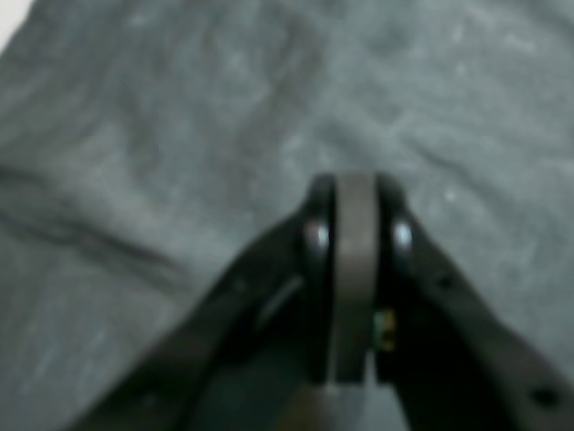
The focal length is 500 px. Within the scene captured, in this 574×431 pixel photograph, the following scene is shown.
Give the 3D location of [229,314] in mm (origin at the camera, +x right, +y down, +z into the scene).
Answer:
(-9, 15, 78)

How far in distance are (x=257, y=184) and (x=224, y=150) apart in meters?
0.02

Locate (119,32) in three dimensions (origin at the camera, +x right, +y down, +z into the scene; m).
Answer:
(-0.055, -0.061, 0.176)

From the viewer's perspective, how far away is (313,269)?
0.10 metres

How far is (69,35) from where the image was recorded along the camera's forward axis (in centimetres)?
17.5

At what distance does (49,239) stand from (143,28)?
7.5 cm

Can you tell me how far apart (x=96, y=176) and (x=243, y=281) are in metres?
0.10

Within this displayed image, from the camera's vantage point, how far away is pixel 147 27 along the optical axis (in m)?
0.18

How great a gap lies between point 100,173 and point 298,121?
0.07 meters

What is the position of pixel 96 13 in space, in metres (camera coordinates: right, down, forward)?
(-0.062, -0.067, 0.176)

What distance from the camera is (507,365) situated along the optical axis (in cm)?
6.4

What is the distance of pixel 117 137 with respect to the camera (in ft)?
0.55

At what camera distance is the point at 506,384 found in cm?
6.1

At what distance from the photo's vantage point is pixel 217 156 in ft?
0.55

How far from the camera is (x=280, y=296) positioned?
0.09m

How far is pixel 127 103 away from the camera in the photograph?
0.17 m
